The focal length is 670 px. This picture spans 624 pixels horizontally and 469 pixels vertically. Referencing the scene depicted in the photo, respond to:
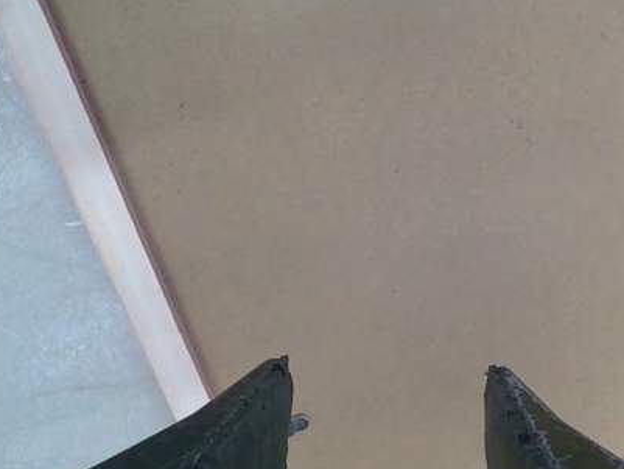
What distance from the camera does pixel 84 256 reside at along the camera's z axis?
266mm

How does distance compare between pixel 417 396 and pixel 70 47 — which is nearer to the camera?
pixel 70 47

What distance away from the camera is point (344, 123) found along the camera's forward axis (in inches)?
10.17

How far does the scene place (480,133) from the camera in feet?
0.875

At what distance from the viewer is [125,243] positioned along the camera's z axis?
0.257 m

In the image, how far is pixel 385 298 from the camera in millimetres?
283

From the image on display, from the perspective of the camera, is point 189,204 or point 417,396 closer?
point 189,204

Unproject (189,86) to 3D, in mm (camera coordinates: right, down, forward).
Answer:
(-42, -52, 247)

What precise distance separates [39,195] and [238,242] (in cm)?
7.1

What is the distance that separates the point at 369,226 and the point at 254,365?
0.075 m

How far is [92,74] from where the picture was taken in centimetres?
24.1

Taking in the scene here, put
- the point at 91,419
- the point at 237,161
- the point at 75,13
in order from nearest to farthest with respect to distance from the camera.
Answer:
the point at 75,13 → the point at 237,161 → the point at 91,419

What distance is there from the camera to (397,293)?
0.928 feet

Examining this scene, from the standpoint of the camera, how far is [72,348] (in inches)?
10.88

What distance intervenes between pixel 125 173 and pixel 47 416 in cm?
10.7

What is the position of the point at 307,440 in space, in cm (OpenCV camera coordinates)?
(-0.1, 9.2, 30.0)

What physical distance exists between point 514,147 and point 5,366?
21.8cm

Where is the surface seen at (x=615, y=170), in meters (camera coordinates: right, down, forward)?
(0.135, -0.029, 0.281)

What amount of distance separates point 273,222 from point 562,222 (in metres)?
0.127

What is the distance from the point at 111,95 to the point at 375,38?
95 mm

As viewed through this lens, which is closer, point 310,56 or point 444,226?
point 310,56

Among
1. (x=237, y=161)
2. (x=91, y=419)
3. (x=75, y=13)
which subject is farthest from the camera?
(x=91, y=419)

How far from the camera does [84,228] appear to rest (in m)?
0.264
